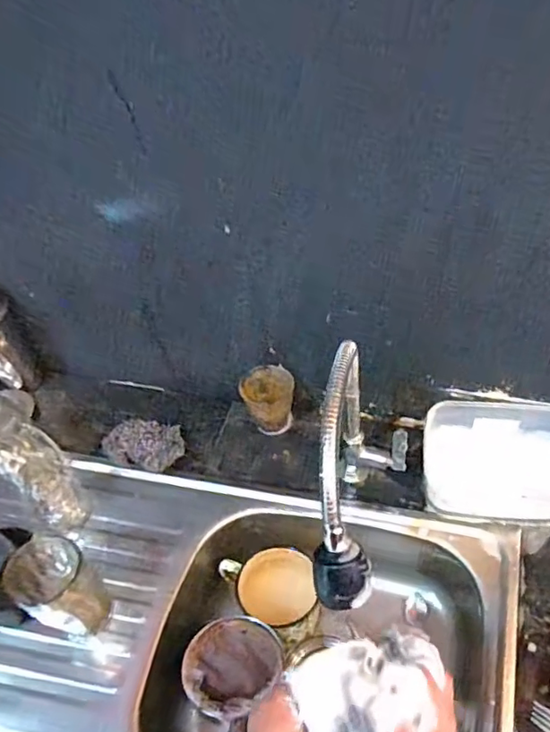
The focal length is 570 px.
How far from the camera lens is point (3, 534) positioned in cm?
75.4

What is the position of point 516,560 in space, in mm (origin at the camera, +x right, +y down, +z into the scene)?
(296, 238, 640)

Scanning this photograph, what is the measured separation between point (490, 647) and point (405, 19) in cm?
65.0

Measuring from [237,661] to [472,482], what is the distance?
37.2cm

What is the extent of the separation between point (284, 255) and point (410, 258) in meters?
0.152

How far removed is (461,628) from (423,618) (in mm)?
68

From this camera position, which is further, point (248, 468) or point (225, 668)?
point (248, 468)

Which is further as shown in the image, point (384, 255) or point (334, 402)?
point (384, 255)

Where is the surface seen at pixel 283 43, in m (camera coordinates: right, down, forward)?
(0.016, -0.306, 0.640)

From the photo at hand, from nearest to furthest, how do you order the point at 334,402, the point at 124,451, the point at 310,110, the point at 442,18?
the point at 334,402, the point at 442,18, the point at 310,110, the point at 124,451

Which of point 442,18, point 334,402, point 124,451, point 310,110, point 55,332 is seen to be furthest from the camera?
point 55,332

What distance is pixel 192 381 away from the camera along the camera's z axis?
0.887 metres

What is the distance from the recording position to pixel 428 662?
0.448 metres

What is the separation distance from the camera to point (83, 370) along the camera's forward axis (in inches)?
36.09

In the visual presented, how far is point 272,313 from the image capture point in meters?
0.789

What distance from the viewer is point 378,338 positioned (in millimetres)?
751

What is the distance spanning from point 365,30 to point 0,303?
56.1 centimetres

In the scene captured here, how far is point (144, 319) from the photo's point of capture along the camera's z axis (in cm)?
85.5

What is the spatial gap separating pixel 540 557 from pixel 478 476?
130 mm

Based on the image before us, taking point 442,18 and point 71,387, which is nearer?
point 442,18

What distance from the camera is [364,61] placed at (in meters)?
0.639

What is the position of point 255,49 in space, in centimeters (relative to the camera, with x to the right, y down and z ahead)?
(-1.1, -30.5, 65.4)

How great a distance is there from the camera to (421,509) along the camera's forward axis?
28.11 inches
